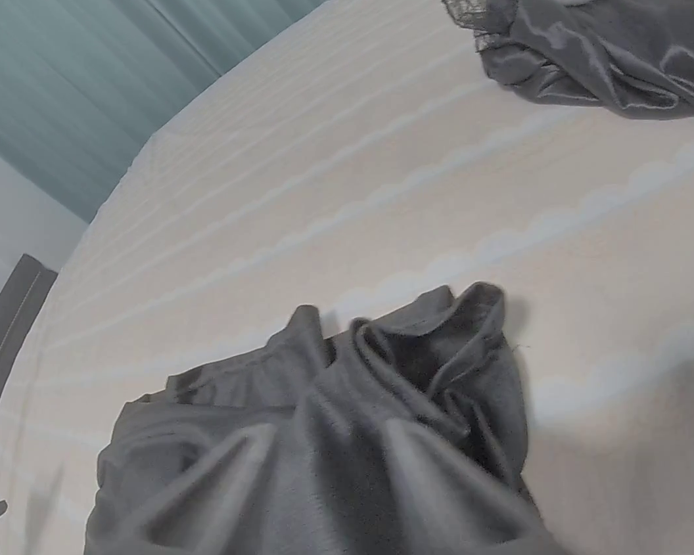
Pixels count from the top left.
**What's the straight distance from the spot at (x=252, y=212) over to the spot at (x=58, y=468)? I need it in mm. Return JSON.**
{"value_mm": 375}

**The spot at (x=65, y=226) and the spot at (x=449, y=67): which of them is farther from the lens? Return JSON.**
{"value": "spot at (x=65, y=226)"}

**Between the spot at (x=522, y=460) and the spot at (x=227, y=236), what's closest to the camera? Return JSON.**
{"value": "spot at (x=522, y=460)"}

